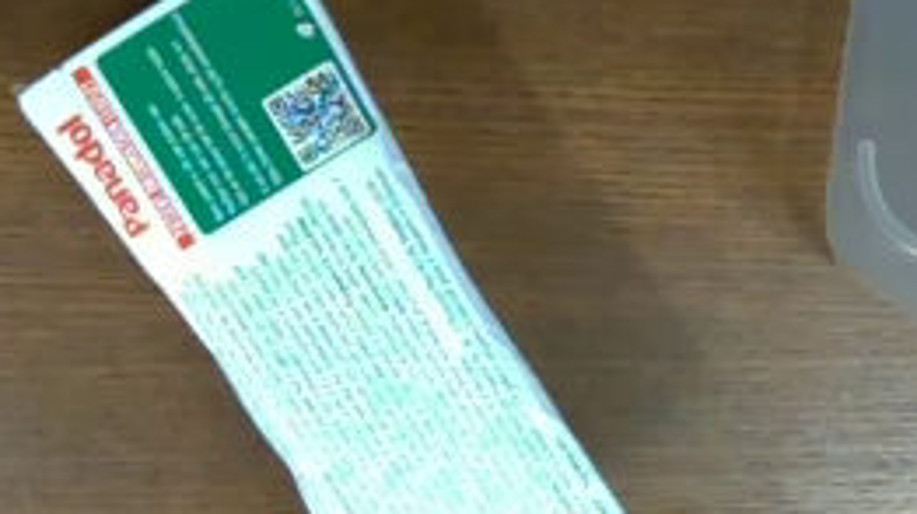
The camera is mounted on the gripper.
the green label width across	3 cm
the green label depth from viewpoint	18 cm
